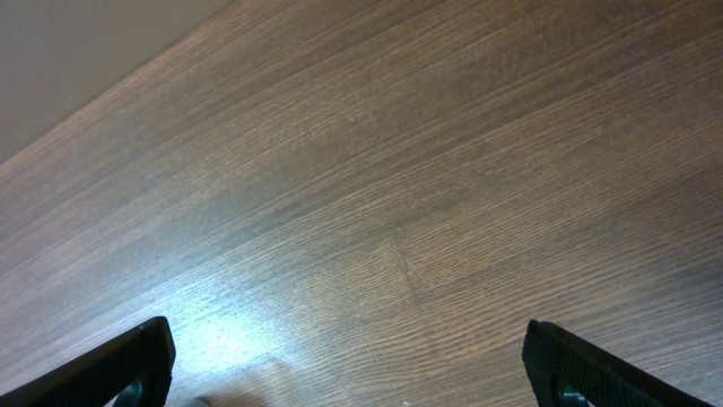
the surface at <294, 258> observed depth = 0.30 m
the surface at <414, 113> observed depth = 0.30 m
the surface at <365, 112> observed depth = 0.31 m
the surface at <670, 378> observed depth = 0.22 m
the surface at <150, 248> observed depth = 0.35 m
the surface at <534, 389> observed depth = 0.09 m
